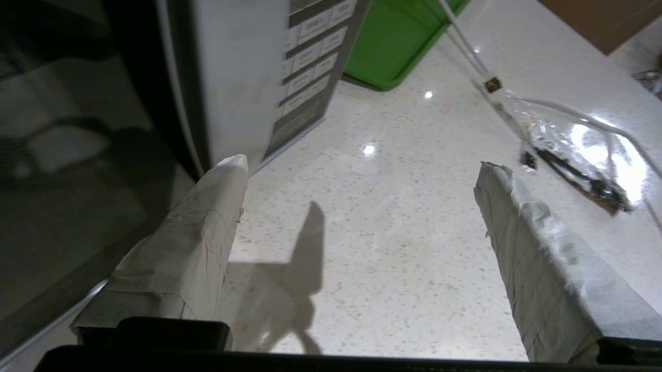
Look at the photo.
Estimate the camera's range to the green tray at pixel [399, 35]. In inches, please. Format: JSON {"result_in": 16.9}
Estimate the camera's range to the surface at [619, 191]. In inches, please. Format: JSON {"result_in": 15.9}
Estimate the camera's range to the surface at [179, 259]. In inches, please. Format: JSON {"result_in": 3.0}
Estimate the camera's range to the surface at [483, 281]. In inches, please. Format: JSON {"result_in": 12.4}
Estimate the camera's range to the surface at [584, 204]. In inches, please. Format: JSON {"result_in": 15.6}
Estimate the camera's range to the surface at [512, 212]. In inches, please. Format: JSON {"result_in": 3.9}
